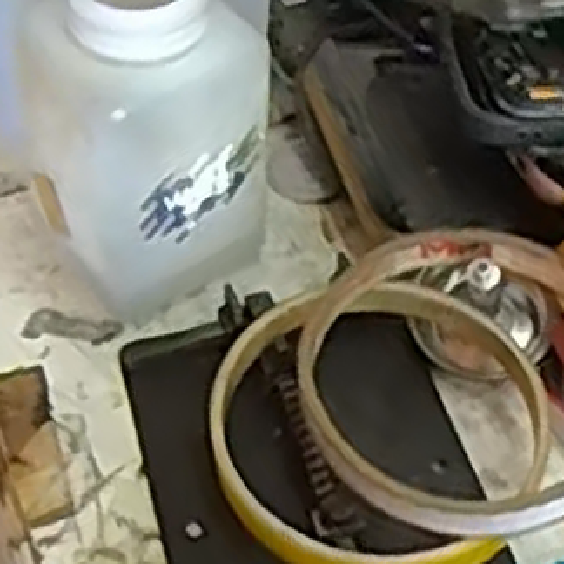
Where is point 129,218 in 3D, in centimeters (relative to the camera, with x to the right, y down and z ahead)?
(-3.9, -1.6, 31.9)

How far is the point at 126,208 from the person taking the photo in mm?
317

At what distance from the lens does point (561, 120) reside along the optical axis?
33.8 cm

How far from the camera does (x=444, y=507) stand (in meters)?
0.286

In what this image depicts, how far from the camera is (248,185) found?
0.341 metres

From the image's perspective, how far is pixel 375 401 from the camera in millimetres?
332

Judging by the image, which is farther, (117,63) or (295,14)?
(295,14)

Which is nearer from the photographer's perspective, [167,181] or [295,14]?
[167,181]

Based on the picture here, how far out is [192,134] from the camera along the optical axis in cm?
30.8

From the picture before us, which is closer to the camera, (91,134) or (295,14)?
(91,134)

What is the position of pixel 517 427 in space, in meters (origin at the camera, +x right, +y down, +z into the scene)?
(0.062, 0.038, 0.338)

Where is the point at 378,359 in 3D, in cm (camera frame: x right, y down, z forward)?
(2.6, 2.1, 34.3)

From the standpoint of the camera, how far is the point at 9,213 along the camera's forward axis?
1.239 ft

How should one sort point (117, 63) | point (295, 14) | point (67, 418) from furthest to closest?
point (295, 14), point (67, 418), point (117, 63)

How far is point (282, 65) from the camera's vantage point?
1.329 ft

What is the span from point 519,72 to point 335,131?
5.8cm

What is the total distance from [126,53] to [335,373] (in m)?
0.102

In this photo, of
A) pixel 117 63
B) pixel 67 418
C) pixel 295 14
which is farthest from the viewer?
pixel 295 14

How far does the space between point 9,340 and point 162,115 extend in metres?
0.088

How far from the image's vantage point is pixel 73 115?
0.997 feet

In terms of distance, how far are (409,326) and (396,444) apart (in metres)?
0.036
